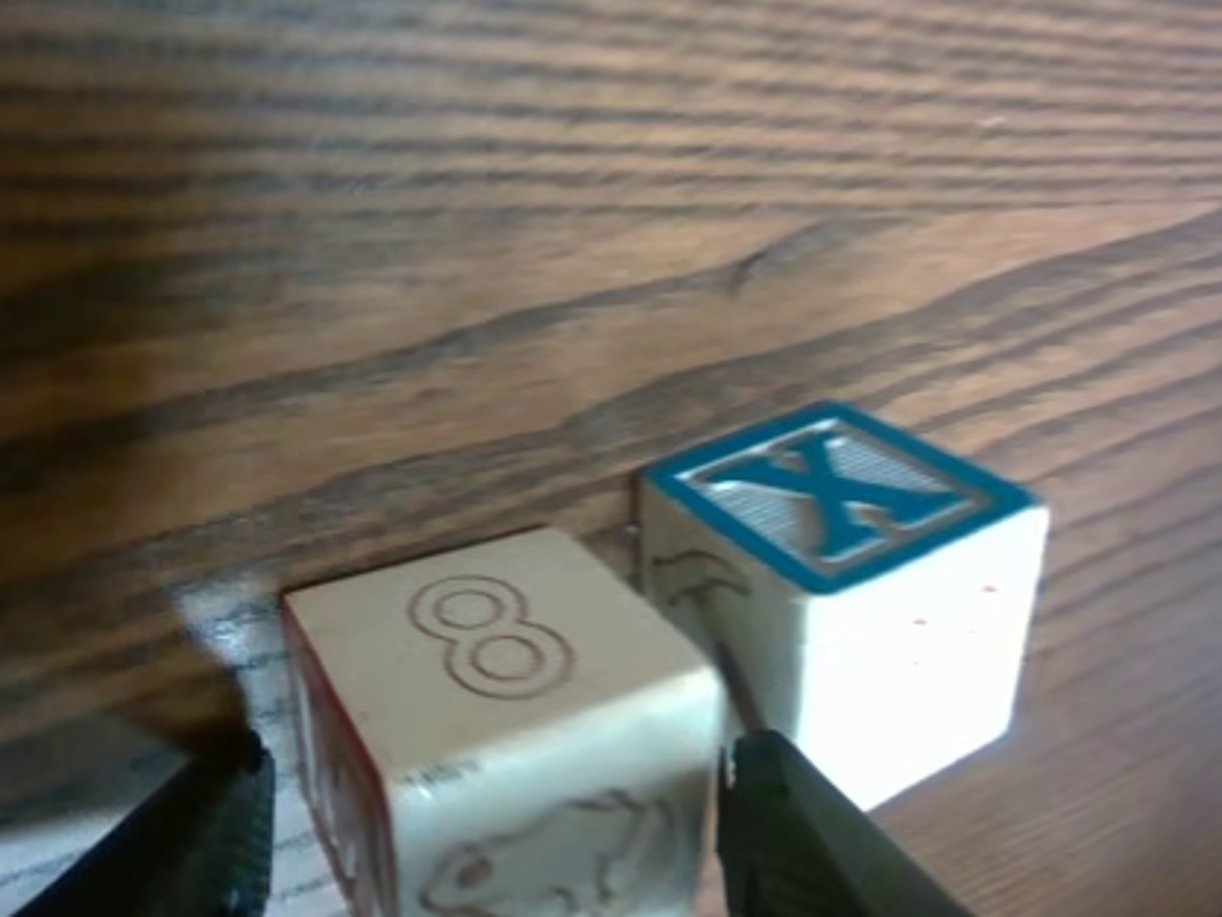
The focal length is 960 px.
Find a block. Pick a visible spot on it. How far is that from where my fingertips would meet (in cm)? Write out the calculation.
Where the fingertips would meet: pixel (480, 782), depth ≈ 9.5 cm
Block: pixel (842, 546), depth ≈ 9.1 cm
Forward = object depth − fingertip depth = 9.1 − 9.5 = -0.4 cm
Right of the fingertips ≈ 3.5 cm
Down from the fingertips ≈ -2.4 cm
Straight-line distance = √(forward² + right² + down²) = √((-0.4)² + 3.5² + (-2.4)²) = 4.3 cm
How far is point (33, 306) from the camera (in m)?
0.07
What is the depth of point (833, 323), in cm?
11.2
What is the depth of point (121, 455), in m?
0.08
